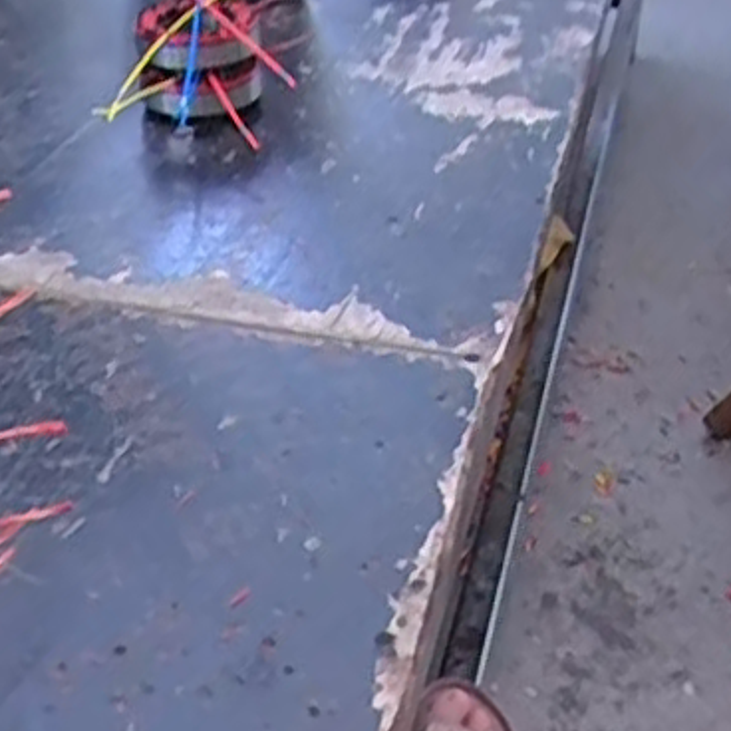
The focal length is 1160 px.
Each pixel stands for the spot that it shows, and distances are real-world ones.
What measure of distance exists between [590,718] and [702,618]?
166 millimetres

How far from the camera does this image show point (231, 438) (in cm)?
53.6

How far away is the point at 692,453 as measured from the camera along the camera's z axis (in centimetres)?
129.5

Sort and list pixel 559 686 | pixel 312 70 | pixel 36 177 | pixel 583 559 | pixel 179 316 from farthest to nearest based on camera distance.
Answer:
pixel 583 559 → pixel 559 686 → pixel 312 70 → pixel 36 177 → pixel 179 316

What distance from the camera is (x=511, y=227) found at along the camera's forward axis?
69.1 cm

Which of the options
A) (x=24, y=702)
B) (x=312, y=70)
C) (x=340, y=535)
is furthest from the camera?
(x=312, y=70)

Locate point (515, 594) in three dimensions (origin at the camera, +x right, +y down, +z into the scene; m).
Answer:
(0.148, 0.226, 1.156)

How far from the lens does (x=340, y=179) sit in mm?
747

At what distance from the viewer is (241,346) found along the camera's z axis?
0.59 m

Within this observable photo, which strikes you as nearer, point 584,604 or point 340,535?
point 340,535

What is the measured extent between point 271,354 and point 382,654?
0.19m

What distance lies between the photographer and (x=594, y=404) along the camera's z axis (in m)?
1.37

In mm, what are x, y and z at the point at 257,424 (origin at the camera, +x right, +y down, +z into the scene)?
(-51, 27, 544)

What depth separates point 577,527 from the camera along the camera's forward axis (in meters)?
1.23

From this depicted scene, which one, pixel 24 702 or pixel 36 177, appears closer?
pixel 24 702

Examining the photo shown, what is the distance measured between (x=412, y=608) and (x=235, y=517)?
0.299 ft

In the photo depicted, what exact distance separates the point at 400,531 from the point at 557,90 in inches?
18.19

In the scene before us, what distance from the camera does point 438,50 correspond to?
3.025ft

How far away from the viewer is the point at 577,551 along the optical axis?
120.9 centimetres

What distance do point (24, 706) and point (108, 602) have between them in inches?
2.10

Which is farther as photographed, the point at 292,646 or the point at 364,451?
the point at 364,451

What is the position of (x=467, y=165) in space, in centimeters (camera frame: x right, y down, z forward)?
(6.6, -12.9, 74.6)

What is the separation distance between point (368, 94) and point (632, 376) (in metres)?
0.69
